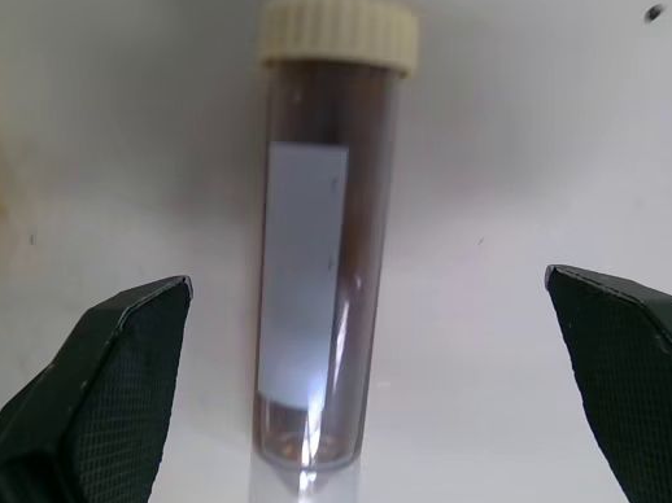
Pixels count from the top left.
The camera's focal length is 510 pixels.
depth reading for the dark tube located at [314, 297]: 11.1 centimeters
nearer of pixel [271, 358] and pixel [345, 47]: pixel [345, 47]
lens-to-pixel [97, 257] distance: 13.2 centimeters
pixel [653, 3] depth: 12.0 centimeters
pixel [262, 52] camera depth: 10.6 centimeters
